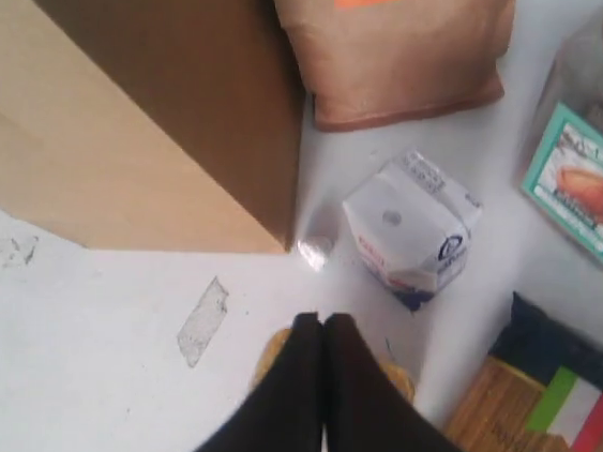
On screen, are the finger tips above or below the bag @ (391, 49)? below
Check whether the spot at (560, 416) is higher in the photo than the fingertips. no
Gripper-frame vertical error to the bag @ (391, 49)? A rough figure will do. up 5 cm
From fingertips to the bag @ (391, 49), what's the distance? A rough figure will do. 20 cm
